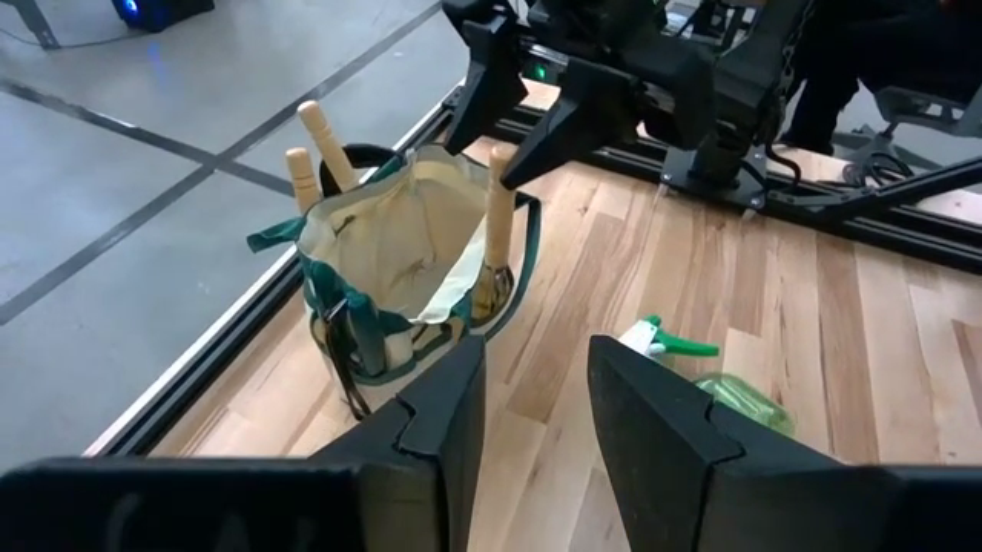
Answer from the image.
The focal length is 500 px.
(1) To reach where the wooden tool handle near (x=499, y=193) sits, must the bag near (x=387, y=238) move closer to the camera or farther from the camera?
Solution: closer
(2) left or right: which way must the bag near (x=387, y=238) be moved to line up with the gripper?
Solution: right
